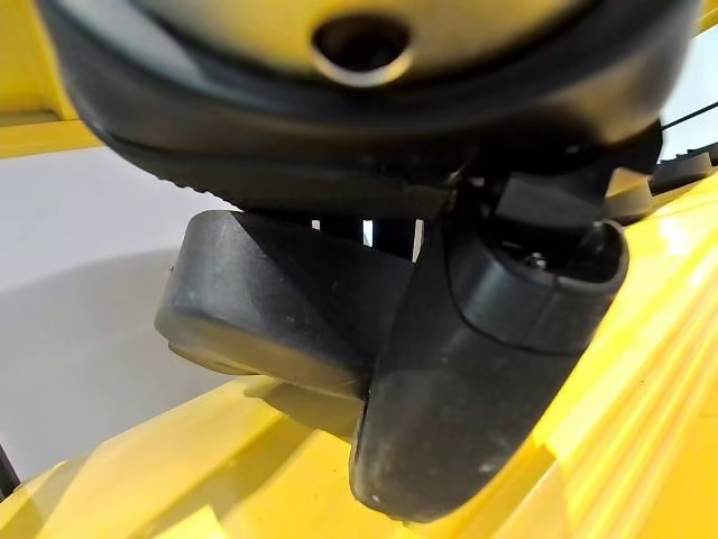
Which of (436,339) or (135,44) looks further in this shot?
(436,339)

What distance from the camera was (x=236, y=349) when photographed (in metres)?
0.078

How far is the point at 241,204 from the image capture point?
2.88 inches

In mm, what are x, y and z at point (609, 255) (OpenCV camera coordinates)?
(41, -5, 60)

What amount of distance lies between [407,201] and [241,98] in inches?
1.34

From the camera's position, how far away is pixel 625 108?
4.8 cm

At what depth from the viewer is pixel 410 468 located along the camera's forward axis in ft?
0.246

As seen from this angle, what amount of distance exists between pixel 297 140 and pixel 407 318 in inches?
1.53

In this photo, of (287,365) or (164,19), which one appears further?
(287,365)

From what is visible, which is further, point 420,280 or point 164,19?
point 420,280

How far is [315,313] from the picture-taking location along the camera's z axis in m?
0.079

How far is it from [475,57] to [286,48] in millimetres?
24

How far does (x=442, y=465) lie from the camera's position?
0.073m

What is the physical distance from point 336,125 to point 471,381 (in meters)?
0.049

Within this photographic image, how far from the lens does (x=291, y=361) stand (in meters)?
0.079

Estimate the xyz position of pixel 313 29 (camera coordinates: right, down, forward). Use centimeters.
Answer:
(-0.8, -3.1, 4.1)

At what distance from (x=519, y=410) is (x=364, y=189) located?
0.168 ft

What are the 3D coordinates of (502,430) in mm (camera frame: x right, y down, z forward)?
(25, 29, 67)

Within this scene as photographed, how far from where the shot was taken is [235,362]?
8.3cm

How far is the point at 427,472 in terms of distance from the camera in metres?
0.075
